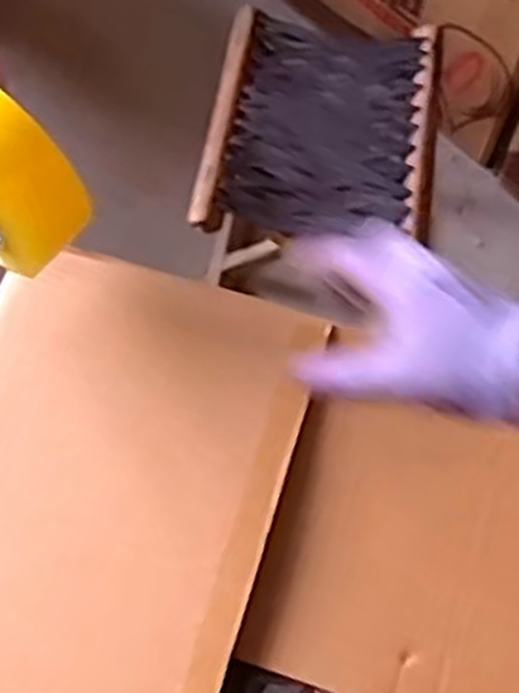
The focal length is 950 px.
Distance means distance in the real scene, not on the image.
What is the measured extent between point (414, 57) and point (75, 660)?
73.1 centimetres

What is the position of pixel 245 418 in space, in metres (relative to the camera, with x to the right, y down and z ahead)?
(-0.011, 0.052, 0.702)

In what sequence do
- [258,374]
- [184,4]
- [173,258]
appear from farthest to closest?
1. [184,4]
2. [173,258]
3. [258,374]

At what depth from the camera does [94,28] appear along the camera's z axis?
1.400 metres

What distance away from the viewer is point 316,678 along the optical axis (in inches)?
24.65

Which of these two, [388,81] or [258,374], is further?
[388,81]

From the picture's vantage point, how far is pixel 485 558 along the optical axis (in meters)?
0.659

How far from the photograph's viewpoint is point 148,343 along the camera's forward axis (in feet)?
2.317

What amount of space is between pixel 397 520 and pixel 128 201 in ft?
2.288

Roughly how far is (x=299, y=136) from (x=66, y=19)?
1.830 feet

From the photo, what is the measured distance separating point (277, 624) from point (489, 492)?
6.75 inches

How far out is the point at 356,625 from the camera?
64.0cm

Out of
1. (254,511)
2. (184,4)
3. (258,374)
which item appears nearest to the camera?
(254,511)

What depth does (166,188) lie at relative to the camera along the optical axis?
1286 millimetres

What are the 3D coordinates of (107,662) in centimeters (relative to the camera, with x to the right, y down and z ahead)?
(-10.3, 21.2, 64.7)

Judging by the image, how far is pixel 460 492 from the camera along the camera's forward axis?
2.198ft

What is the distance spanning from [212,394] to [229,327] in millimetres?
53

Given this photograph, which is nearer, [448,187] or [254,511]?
[254,511]

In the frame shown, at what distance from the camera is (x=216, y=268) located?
1.214 meters

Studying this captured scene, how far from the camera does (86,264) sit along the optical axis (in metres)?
0.725

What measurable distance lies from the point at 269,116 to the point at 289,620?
0.573 metres

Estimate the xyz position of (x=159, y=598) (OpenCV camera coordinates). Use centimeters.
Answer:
(-6.9, 17.4, 66.3)

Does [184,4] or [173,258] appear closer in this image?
[173,258]
